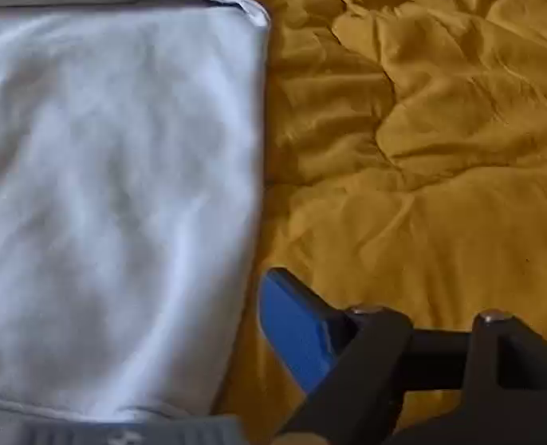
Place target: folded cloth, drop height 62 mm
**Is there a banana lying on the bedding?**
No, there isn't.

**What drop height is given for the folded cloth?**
The drop height given is 62 mm.

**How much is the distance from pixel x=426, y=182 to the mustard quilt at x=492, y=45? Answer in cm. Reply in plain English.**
Best guess: 14.5 cm.

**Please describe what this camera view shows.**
A pale grey or white piece of fabric lies on the left, on top of a crinkled mustard-yellow quilt. Dark gripper parts reach in from the bottom right, with a blue piece at the tip. Part of a grey object also shows along the bottom left edge.

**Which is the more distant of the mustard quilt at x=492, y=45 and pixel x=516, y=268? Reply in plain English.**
The mustard quilt at x=492, y=45, it's more distant.

